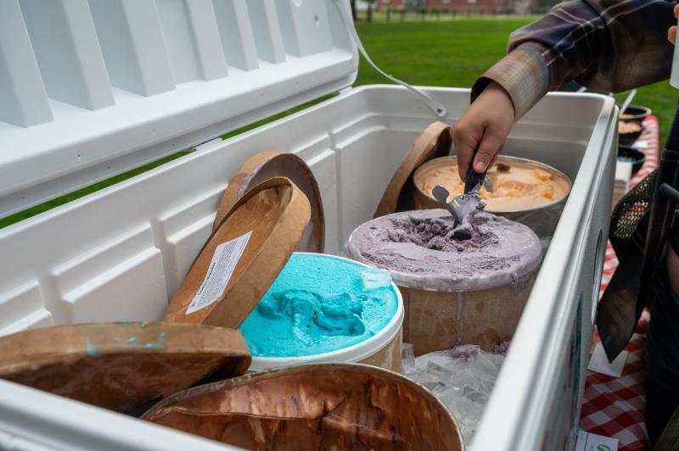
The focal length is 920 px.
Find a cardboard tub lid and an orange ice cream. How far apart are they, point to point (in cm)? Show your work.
Cardboard tub lid: at (242, 255), depth ≈ 104.0 cm
Orange ice cream: at (504, 182), depth ≈ 147.6 cm
Gap across the image ≈ 38.7 cm
Depth gap = 147.6 − 104.0 = 43.6 cm
Straight-line distance = √(gap across the image² + depth gap²) = √(38.7² + 43.6²) = 58.3 cm
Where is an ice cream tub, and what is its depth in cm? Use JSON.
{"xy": [452, 274], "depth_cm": 116.2}
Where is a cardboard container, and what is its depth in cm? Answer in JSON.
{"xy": [457, 296], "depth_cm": 116.6}
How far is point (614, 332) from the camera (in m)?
1.38
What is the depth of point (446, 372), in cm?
116.4
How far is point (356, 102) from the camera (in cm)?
158.5
